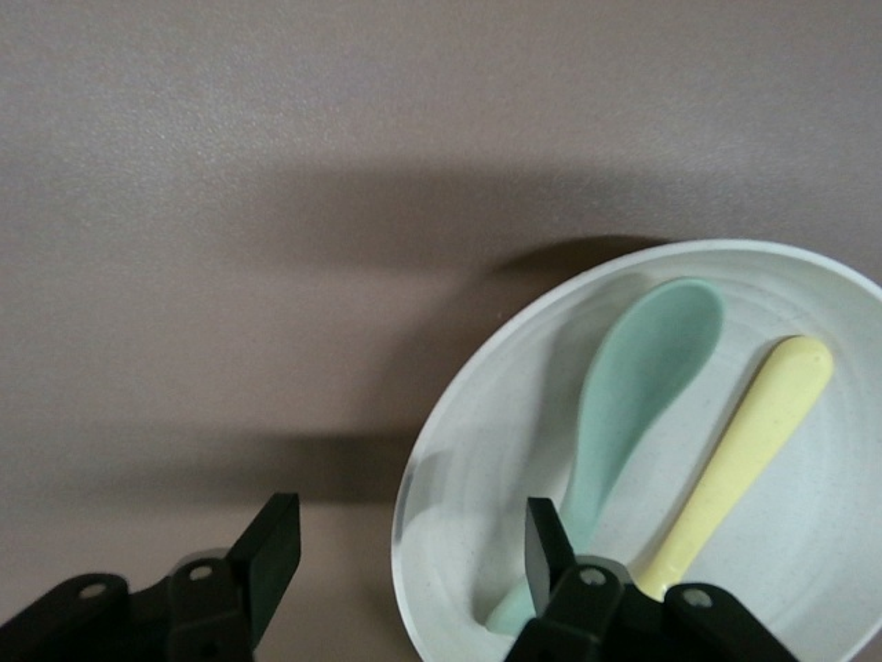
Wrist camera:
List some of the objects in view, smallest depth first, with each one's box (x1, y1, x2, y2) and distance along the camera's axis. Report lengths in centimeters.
- mint green spoon: [486, 279, 724, 636]; 17.2 cm
- yellow spoon: [635, 337, 834, 601]; 18.9 cm
- white bowl: [391, 240, 882, 662]; 22.0 cm

